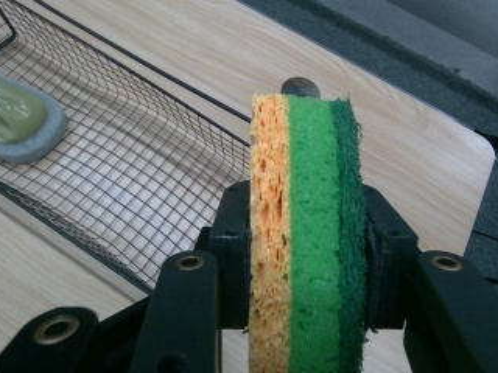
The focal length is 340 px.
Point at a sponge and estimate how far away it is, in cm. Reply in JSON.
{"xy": [308, 268], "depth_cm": 7.4}
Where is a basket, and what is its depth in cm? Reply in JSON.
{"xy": [129, 182], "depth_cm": 34.9}
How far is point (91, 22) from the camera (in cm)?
42.2
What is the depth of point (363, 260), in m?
0.08
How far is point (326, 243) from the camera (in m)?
0.07
